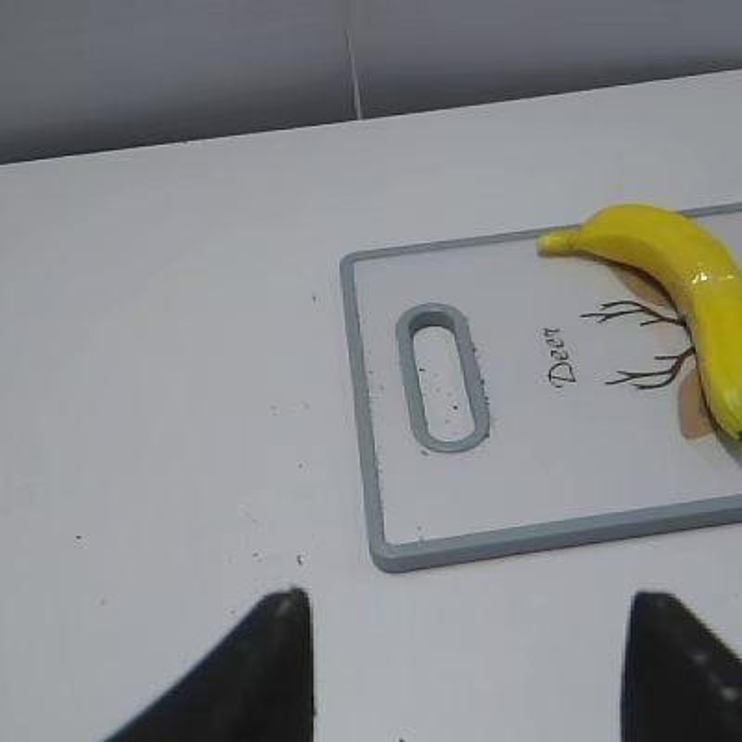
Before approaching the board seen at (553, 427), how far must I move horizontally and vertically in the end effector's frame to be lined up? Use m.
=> 0.048 m right; 0.094 m down
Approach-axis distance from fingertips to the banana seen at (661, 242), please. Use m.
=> 0.411 m
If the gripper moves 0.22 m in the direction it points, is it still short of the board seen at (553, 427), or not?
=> yes
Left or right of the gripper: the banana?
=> right
